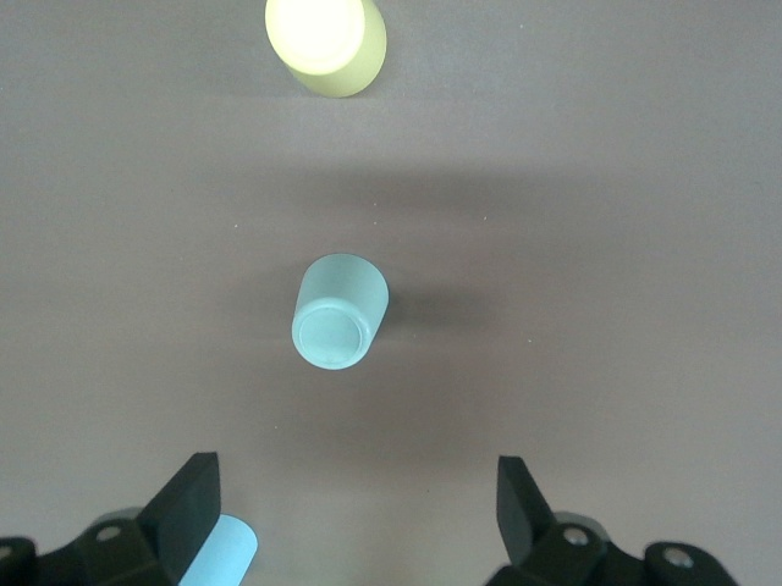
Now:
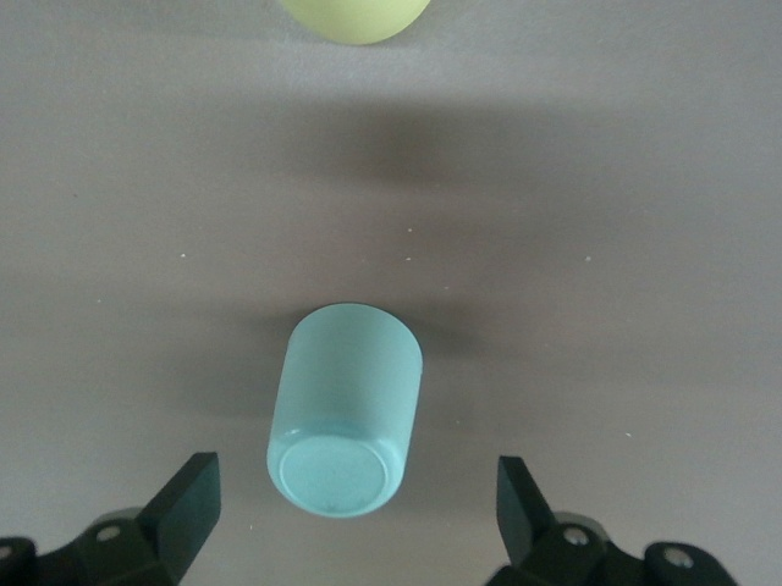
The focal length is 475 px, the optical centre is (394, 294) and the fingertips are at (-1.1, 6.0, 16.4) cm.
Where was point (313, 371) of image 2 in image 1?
[319, 284]
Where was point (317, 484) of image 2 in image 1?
[320, 343]
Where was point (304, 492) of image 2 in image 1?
[313, 350]
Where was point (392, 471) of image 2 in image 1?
[365, 336]
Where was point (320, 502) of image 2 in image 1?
[322, 356]
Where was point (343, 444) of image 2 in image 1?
[336, 316]
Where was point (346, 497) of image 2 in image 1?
[338, 353]
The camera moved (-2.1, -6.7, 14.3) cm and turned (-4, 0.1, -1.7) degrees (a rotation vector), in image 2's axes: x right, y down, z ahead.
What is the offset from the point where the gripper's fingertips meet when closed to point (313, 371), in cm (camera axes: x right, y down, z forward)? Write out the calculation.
In image 1: (319, 284)
Lens distortion: small
With the camera's turn undone = (319, 284) rotated by (4, -0.1, 1.7) degrees = (319, 248)
Shift in y = 248 − 371 = -123 px
Pixels from centre = 248 − 294 = -46 px
Depth = (focal length × move down − pixels from centre × move ahead) / shift = (475 × (-6.7) − (-46) × 14.3) / (-123) = (-3182.5 − (-657.8)) / (-123) = -2524.7 / (-123) = 20.5 cm
Right of the camera = (x − centre x) × depth / focal length = (313 − 394) × 20.5 / 475 = -3.5 cm
Down from the camera = (y − centre y) × depth / focal length = (371 − 294) × 20.5 / 475 = 3.3 cm
From the fingertips = (right, down, depth) − fingertips = (-3.5, 3.3, 20.5) − (-1.1, 6.0, 16.4) = (-2.4, -2.7, 4.1) cm
Between the fingers? no
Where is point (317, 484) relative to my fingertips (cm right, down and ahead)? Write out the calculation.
In image 1: (320, 343)
Lens distortion: small
With the camera's turn undone = (320, 343) rotated by (4, -0.1, 1.7) degrees = (319, 307)
Shift in y = 307 − 484 = -177 px
Pixels from centre = 307 − 294 = 13 px
Depth = (focal length × move down − pixels from centre × move ahead) / shift = (475 × (-6.7) − 13 × 14.3) / (-177) = (-3182.5 − 185.9) / (-177) = -3368.4 / (-177) = 19.0 cm
Right of the camera = (x − centre x) × depth / focal length = (317 − 394) × 19.0 / 475 = -3.1 cm
Down from the camera = (y − centre y) × depth / focal length = (484 − 294) × 19.0 / 475 = 7.6 cm
From the fingertips = (right, down, depth) − fingertips = (-3.1, 7.6, 19.0) − (-1.1, 6.0, 16.4) = (-2.0, 1.6, 2.6) cm
Between the fingers? no
